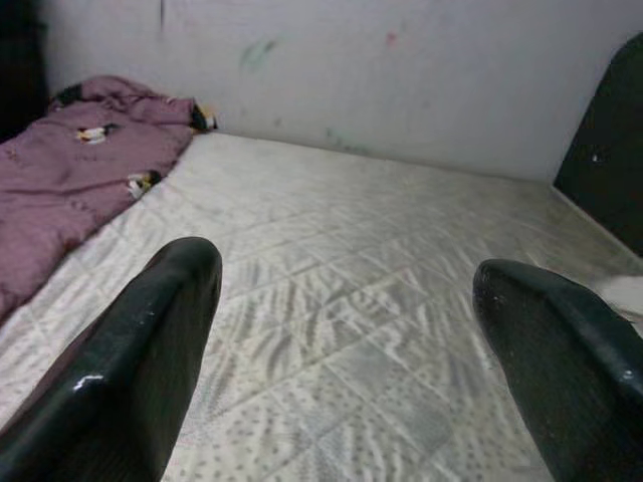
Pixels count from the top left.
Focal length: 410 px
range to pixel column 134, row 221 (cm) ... 88.1
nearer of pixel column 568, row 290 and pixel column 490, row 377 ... pixel column 568, row 290
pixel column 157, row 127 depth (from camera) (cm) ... 128.5
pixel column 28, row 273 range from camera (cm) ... 66.1
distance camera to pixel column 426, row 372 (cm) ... 63.6
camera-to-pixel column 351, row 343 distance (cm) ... 66.3
